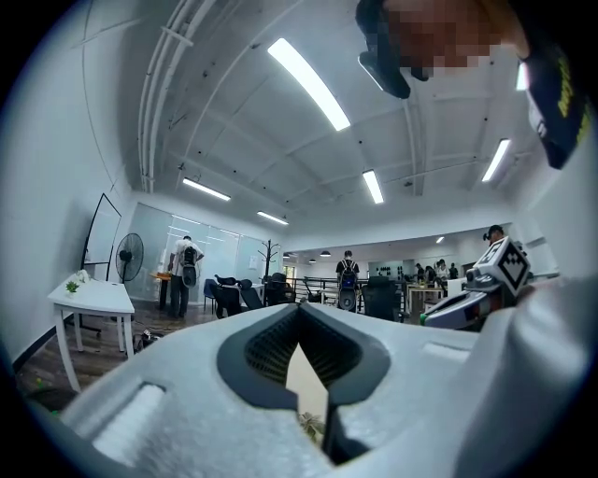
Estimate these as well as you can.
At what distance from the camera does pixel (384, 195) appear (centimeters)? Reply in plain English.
The estimated depth of pixel (384, 195) from the camera is 408.9 centimeters.
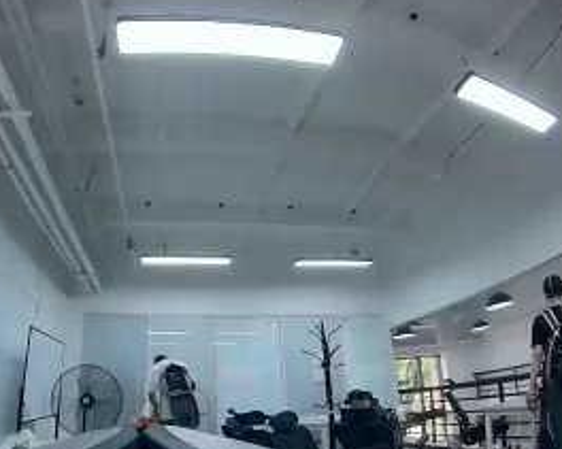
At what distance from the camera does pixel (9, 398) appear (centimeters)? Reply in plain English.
The estimated depth of pixel (9, 398) from the camera is 203.7 centimeters.
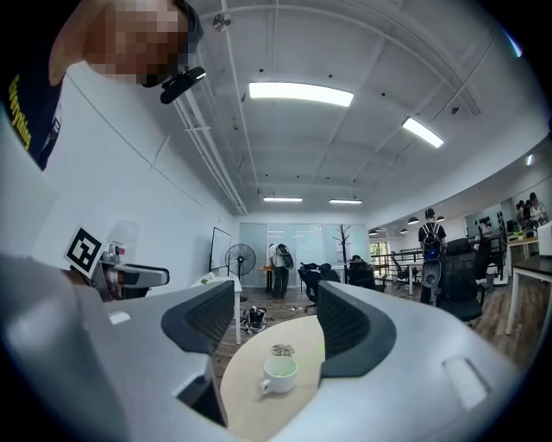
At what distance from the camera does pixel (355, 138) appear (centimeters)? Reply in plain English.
The estimated depth of pixel (355, 138) from the camera is 262.4 centimeters.
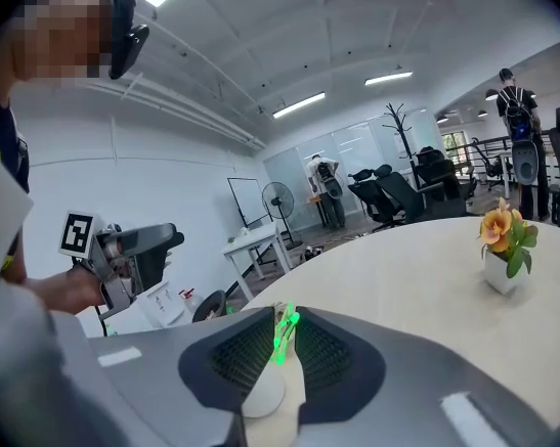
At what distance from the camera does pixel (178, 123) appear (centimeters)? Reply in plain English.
The estimated depth of pixel (178, 123) from the camera is 225.4 centimeters.
